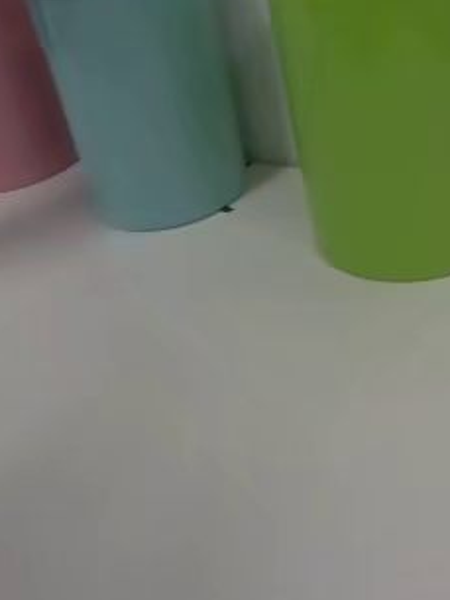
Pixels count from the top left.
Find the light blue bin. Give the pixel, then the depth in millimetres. (142, 87), 575 millimeters
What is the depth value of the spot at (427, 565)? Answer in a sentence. The z-distance from the camera to the spot at (427, 565) is 366 millimeters.
